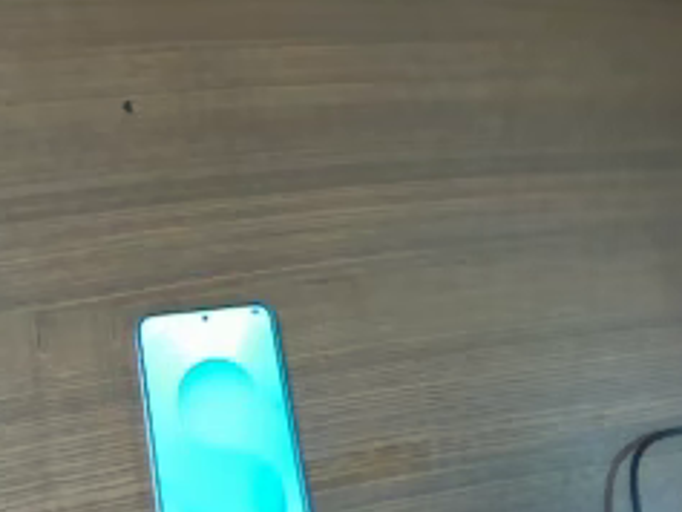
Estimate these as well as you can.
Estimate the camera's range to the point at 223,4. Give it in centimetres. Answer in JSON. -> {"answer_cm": 53.6}
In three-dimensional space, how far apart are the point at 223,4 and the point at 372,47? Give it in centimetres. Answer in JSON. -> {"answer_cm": 9.4}
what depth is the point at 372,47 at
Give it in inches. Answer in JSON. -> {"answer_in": 22.0}
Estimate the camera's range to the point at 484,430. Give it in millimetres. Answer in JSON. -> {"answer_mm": 501}
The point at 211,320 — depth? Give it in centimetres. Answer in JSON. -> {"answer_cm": 46.5}
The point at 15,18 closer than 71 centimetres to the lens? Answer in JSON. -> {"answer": true}
